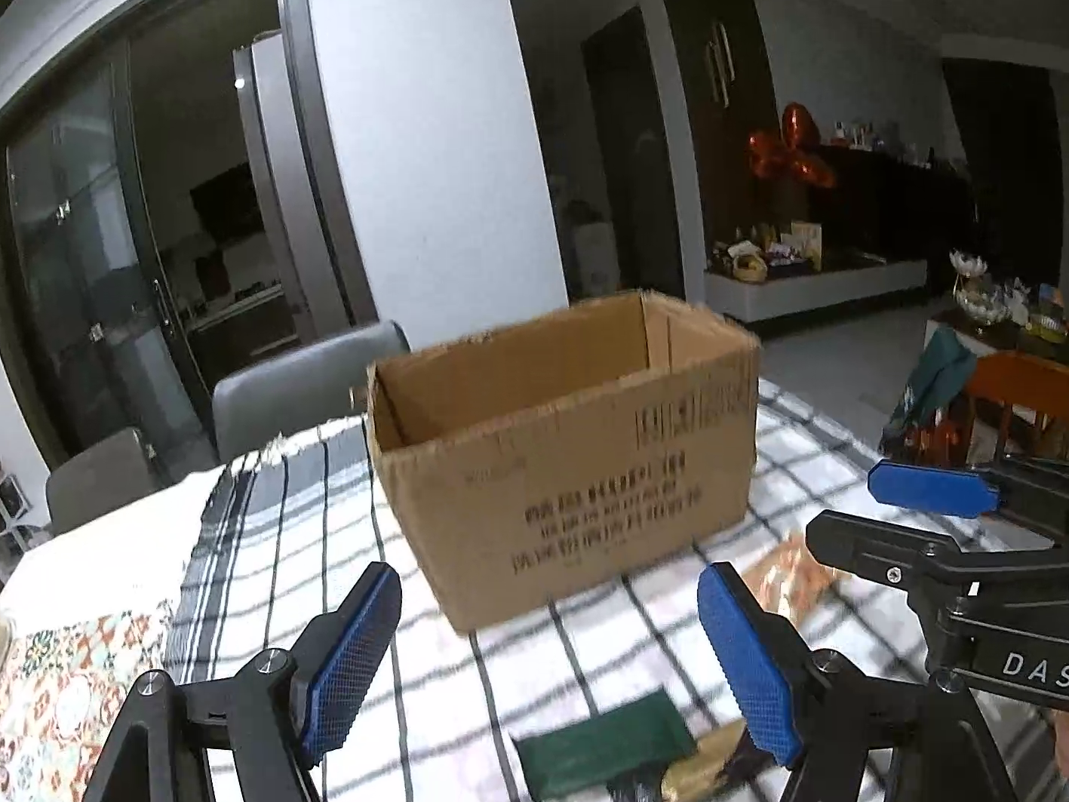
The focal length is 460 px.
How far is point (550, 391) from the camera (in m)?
0.383
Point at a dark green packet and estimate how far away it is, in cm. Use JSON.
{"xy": [604, 745], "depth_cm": 20.0}
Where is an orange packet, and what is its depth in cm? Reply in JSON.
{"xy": [793, 575], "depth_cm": 24.3}
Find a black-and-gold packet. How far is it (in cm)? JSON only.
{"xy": [695, 775], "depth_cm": 17.9}
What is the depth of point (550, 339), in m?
0.361
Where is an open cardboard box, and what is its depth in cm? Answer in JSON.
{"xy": [578, 454], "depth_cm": 24.4}
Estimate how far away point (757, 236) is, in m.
2.261
